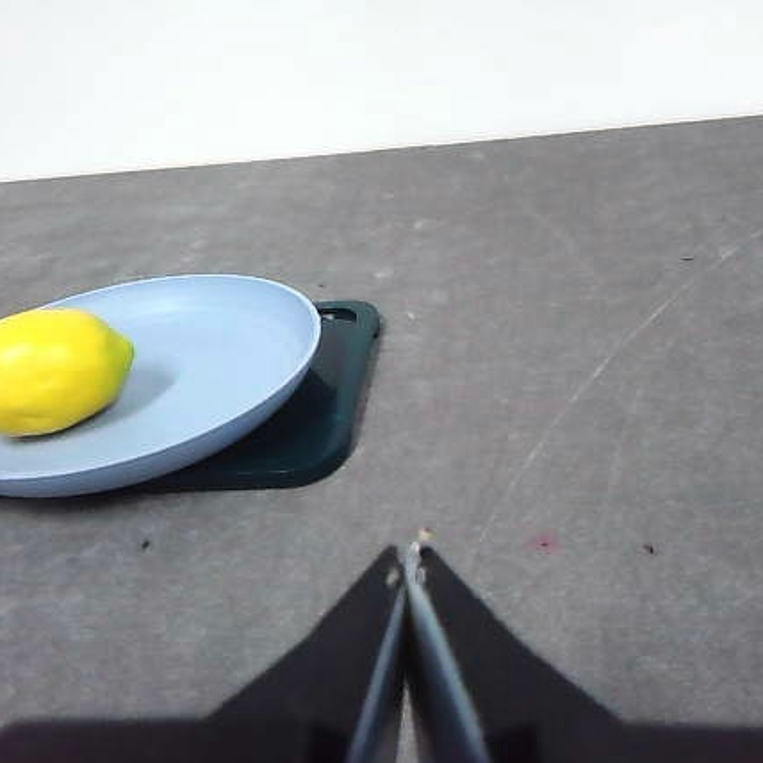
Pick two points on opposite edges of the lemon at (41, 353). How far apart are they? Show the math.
True size ≈ 5.8 cm
Opposite edges: (41, 309), (41, 434)
Size in pixels = 434 - 309 = 125 px
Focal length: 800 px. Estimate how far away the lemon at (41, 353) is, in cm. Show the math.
Depth = focal length * true size / size in pixels = 800 * 5.8 / 125 = 37.1 cm
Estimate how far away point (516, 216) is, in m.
0.58
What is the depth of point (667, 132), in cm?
70.1
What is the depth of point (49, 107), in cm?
76.5
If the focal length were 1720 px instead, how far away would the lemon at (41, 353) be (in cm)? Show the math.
Depth = focal length * true size / size in pixels = 1720 * 5.8 / 125 = 79.8 cm
